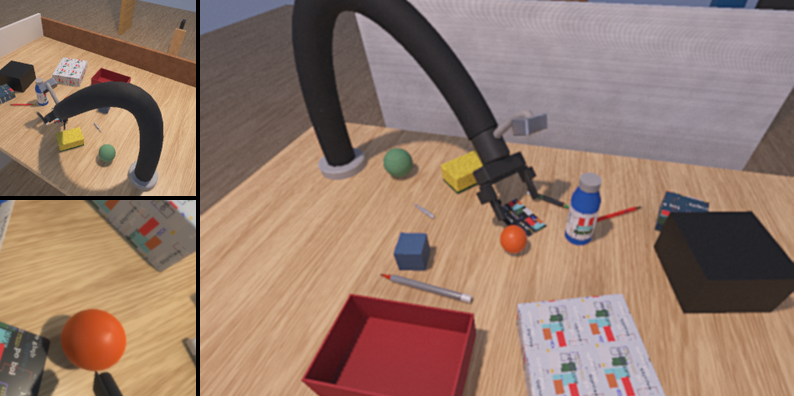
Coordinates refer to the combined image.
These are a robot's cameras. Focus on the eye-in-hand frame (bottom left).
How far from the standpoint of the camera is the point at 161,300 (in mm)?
245

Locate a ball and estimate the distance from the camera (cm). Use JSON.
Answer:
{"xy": [93, 339], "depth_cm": 13.9}

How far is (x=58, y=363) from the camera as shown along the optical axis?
16.1cm

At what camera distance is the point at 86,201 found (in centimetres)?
24.7

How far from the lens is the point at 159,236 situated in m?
0.24

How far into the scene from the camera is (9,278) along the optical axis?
0.17 meters

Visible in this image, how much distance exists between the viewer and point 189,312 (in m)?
0.26

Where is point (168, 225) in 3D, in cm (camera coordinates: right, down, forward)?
(5.4, -6.1, 22.9)

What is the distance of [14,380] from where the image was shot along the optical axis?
137mm

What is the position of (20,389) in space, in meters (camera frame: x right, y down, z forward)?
(-0.050, 0.062, 0.137)

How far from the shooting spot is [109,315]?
153 millimetres
